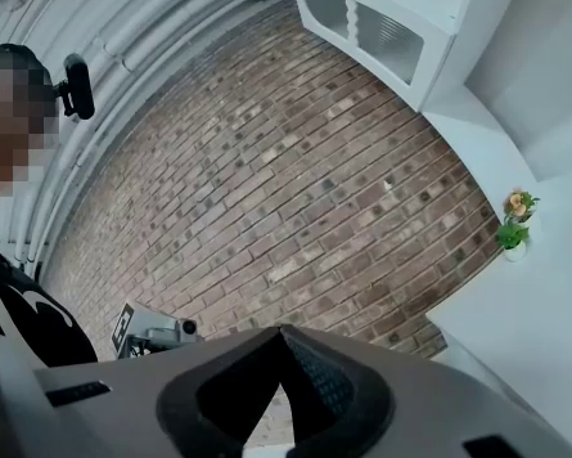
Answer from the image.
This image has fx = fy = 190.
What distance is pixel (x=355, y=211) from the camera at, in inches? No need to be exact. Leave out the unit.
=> 26
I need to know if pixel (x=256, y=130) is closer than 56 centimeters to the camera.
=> nope
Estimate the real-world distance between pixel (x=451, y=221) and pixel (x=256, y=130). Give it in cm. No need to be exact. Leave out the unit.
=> 84
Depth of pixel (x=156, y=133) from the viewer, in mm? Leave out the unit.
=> 968
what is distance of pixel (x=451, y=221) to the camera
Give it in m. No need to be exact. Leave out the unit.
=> 0.57
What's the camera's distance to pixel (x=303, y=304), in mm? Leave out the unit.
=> 674
